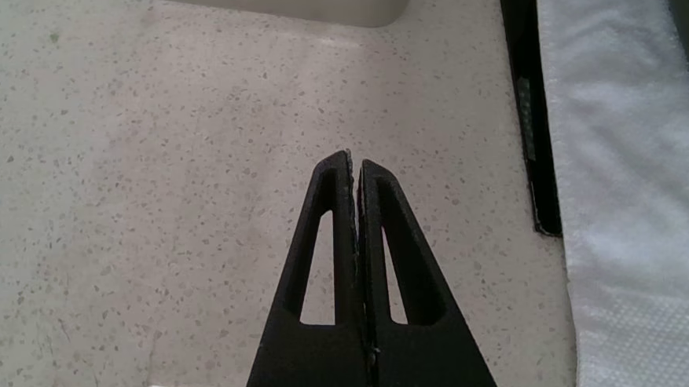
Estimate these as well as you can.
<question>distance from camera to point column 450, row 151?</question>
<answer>About 34.4 centimeters.</answer>
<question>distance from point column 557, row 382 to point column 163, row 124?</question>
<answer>About 28.5 centimeters.</answer>
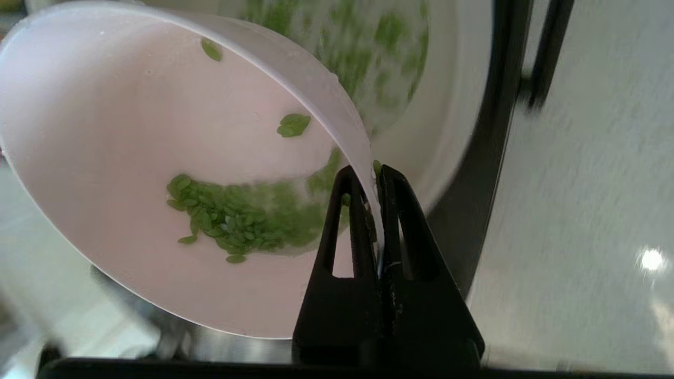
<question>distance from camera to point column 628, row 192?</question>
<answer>About 27.6 centimeters.</answer>
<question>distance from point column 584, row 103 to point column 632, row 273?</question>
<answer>About 16.2 centimeters.</answer>
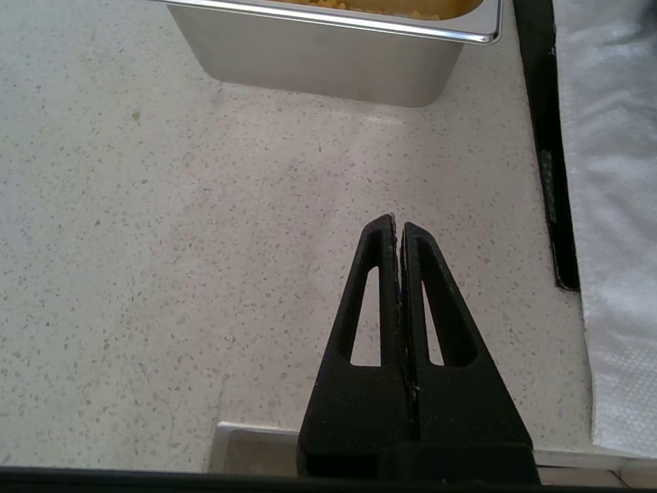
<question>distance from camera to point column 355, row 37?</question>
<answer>About 31.1 centimeters.</answer>
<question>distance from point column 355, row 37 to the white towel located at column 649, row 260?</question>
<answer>About 25.7 centimeters.</answer>
